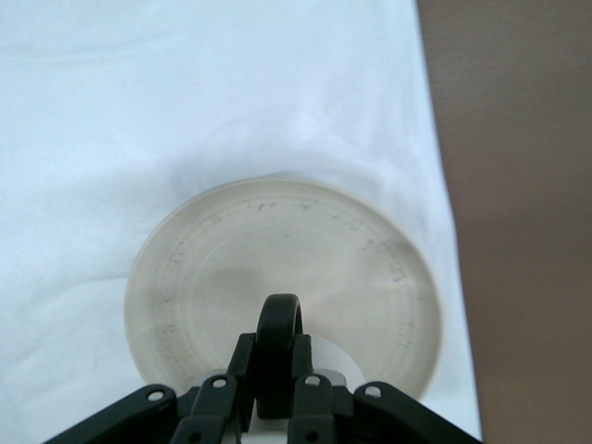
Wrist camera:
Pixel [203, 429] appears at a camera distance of 8.8 cm.
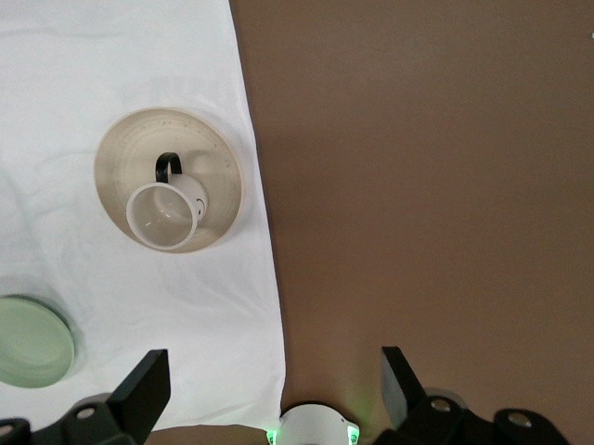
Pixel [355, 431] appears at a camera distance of 71.7 cm.
